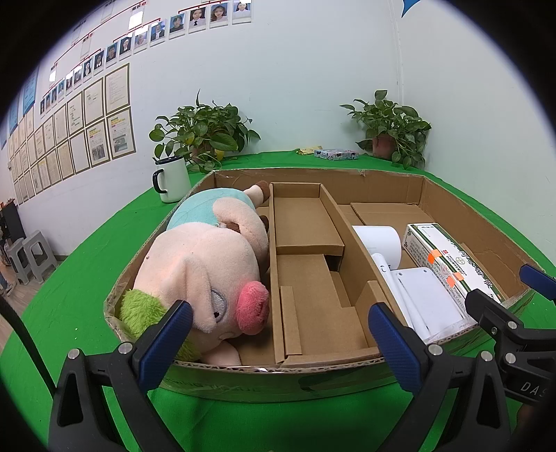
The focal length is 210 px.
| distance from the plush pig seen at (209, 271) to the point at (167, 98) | 132.6 cm |
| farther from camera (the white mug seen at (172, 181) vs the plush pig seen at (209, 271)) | The white mug |
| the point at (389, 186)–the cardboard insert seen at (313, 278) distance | 32.4 cm |
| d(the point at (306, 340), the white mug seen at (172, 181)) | 49.4 cm |
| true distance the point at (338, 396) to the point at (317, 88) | 125.9 cm |
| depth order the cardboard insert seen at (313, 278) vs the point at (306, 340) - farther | The cardboard insert seen at (313, 278) |
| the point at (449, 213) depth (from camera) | 30.9 cm |
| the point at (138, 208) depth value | 49.1 cm |
